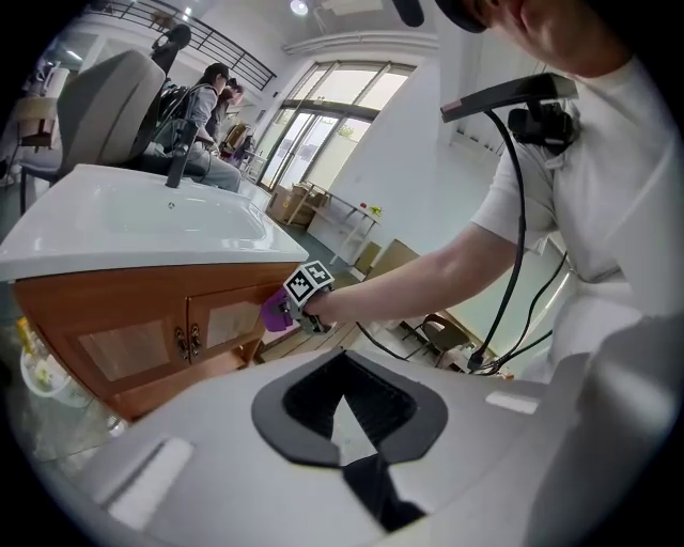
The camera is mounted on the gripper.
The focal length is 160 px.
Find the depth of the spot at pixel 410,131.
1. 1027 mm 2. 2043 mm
2
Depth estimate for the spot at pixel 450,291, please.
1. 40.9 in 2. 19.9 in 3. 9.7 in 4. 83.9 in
3
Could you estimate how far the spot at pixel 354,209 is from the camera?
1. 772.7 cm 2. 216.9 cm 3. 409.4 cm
2
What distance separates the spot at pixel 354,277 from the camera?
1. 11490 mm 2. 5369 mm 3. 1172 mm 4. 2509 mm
4
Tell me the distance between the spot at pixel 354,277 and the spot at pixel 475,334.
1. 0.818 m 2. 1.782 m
2
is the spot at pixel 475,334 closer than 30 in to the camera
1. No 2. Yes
1
